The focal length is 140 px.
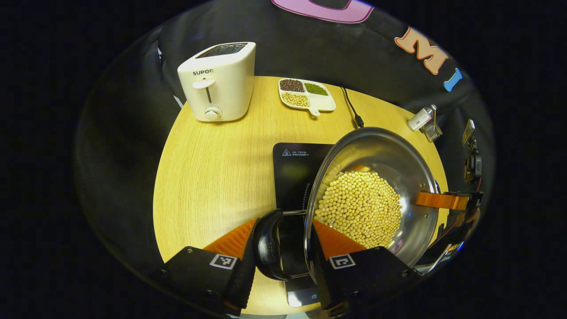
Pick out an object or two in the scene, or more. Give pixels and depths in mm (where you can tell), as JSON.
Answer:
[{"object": "round wooden table", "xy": [212, 168], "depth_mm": 217}, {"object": "small bottle", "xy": [420, 118]}, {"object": "white toaster", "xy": [219, 82], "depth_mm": 173}, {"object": "black induction cooktop", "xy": [292, 177], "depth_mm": 200}, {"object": "steel pot", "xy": [398, 164], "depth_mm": 176}]

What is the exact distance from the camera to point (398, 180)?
0.606 feet

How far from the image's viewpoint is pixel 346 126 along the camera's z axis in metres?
0.309

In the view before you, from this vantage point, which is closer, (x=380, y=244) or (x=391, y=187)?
(x=380, y=244)

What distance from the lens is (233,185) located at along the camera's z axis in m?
0.210

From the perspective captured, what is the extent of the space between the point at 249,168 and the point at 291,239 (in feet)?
0.459

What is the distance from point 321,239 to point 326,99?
0.355 meters

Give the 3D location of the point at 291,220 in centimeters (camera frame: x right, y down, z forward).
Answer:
(1.1, 8.2, 16.3)

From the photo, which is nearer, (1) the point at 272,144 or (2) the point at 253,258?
(2) the point at 253,258

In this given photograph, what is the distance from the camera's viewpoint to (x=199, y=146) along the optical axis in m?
0.232

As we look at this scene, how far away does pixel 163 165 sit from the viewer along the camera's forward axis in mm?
201

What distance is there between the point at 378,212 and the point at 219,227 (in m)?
0.242

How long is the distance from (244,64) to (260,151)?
0.174 metres

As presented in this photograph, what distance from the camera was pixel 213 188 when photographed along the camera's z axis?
0.202 metres

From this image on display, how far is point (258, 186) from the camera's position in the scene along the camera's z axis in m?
0.214

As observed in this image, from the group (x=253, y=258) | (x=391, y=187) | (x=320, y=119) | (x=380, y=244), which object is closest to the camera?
(x=253, y=258)

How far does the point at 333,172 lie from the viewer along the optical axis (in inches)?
6.88

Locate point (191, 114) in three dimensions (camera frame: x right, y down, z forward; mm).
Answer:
(-215, -129, 266)
